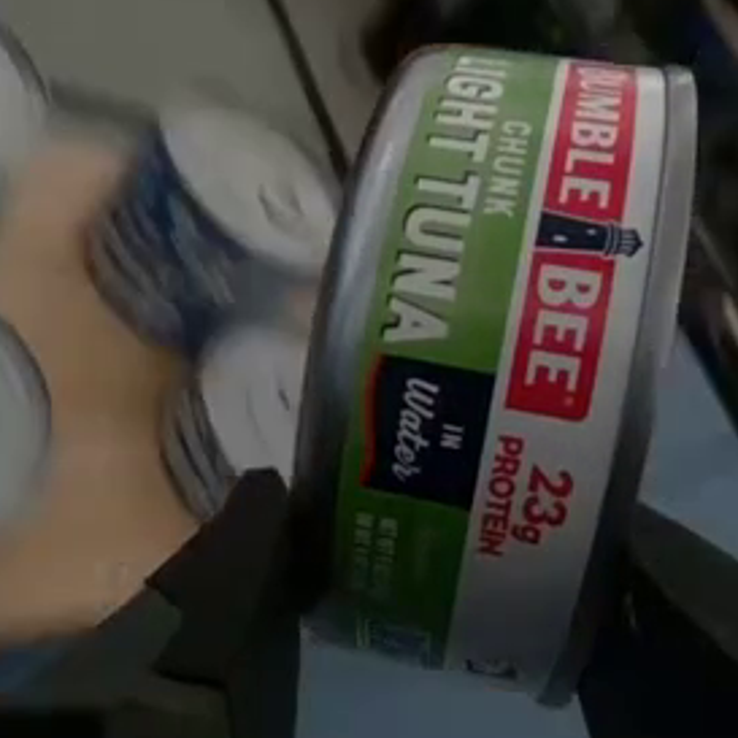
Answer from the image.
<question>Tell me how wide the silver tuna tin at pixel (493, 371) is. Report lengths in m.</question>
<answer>Close to 0.033 metres.</answer>
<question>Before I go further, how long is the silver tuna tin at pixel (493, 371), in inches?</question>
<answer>That's around 2.6 inches.</answer>
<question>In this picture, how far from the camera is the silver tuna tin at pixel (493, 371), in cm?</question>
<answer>I'd estimate 8.2 centimetres.</answer>
